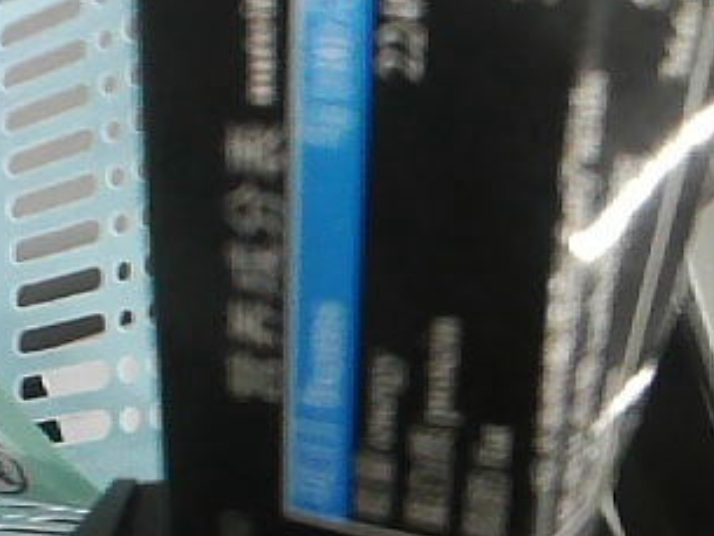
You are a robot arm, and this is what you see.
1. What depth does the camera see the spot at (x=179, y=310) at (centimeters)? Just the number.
7.0
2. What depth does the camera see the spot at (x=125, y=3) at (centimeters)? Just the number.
41.2
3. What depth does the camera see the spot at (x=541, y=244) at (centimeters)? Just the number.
6.2
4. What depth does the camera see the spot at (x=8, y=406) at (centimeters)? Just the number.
32.1
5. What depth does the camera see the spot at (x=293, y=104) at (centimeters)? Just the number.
6.3
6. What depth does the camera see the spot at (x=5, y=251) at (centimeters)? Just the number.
42.2
